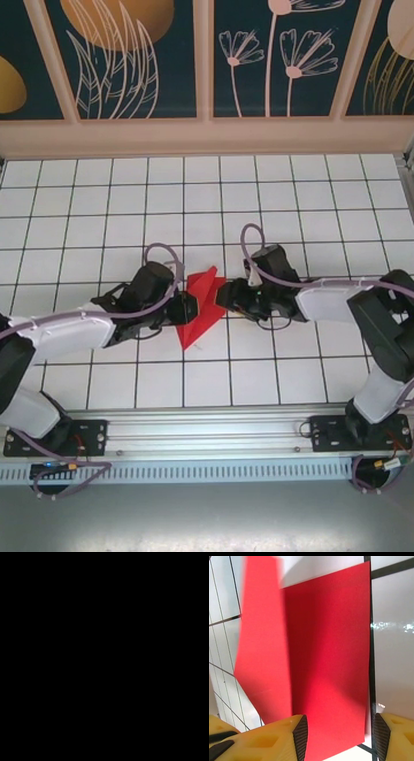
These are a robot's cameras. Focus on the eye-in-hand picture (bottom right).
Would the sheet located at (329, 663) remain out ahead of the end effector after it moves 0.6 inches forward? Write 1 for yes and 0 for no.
1
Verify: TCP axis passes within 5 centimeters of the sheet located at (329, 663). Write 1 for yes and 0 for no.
1
